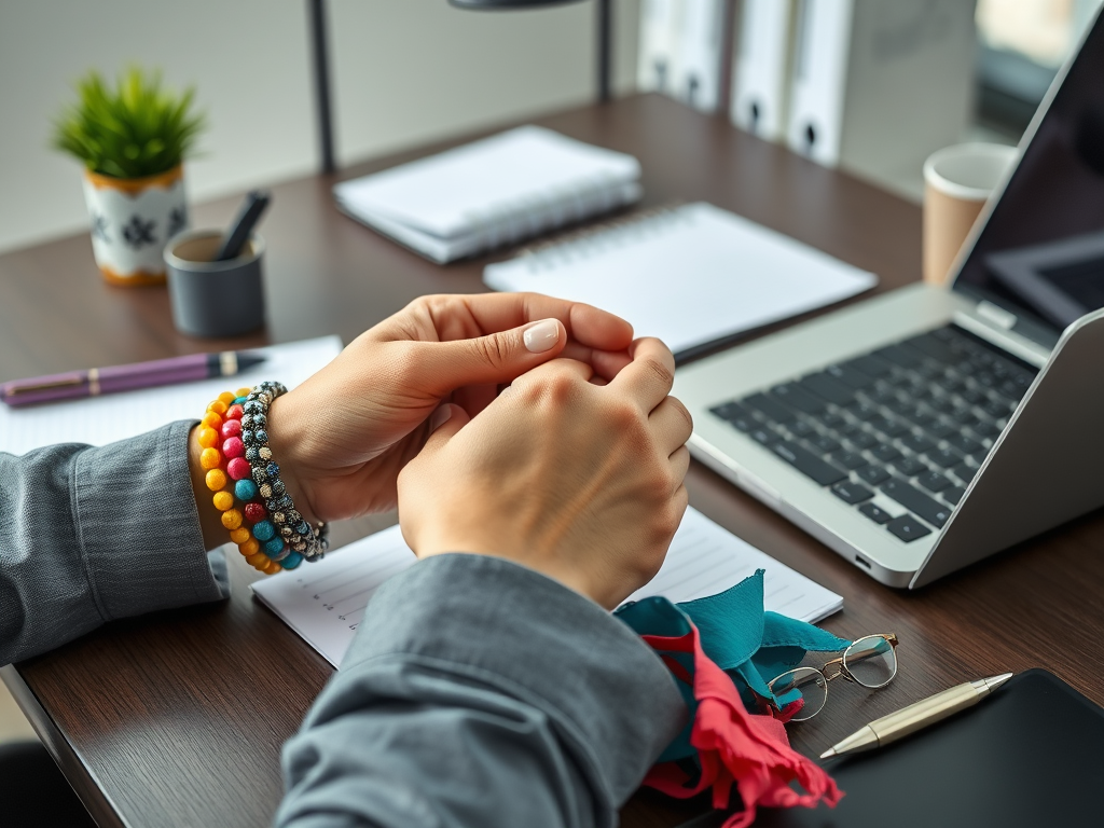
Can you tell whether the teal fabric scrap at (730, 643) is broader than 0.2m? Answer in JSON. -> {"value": false}
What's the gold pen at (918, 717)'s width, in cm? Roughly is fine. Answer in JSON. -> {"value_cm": 1}
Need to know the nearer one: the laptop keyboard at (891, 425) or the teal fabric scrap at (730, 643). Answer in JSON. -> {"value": "teal fabric scrap"}
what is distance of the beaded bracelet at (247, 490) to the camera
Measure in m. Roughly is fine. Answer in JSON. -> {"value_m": 0.72}
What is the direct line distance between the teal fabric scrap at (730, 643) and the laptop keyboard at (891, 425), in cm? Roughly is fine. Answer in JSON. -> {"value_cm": 19}
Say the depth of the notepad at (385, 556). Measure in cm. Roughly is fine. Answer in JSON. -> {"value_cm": 76}
